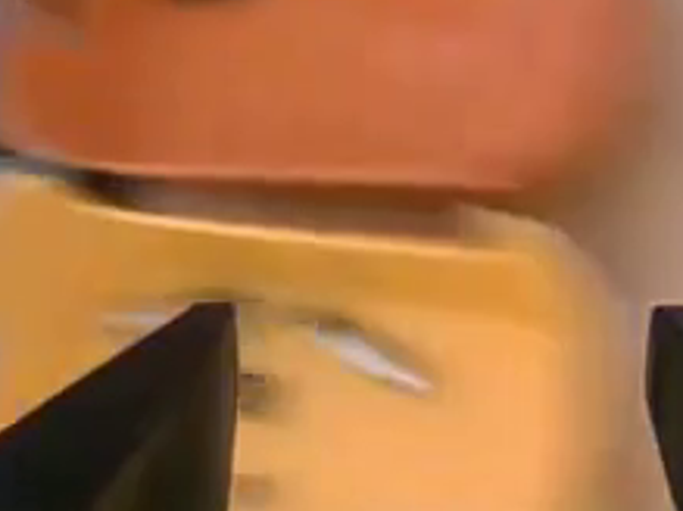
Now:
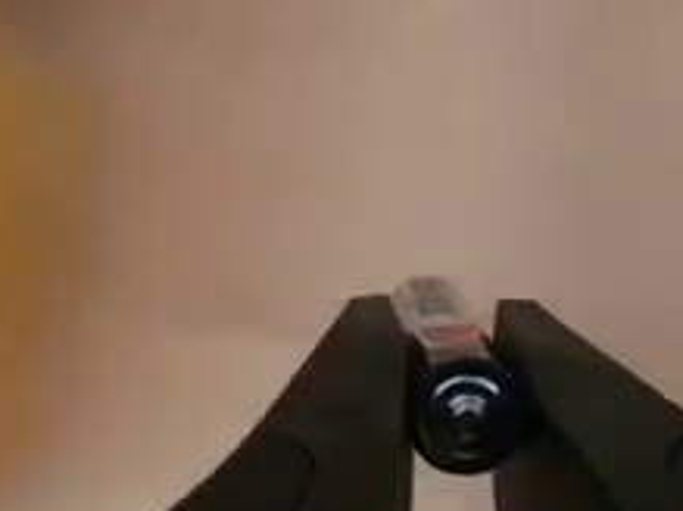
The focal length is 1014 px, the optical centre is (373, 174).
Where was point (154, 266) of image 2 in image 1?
out of view
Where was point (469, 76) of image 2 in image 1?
out of view
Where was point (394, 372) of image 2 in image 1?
on the gripper
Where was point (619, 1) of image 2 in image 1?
out of view
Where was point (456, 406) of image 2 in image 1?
on the gripper
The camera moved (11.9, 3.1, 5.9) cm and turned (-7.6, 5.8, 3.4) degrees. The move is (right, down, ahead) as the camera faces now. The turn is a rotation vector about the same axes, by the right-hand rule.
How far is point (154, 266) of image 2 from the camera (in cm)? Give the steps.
Match in image 1: out of view, so can't triangulate
Depth by eye ≈ 23.2 cm
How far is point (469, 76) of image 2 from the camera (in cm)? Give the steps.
Match in image 1: out of view, so can't triangulate
Depth by eye ≈ 21.7 cm
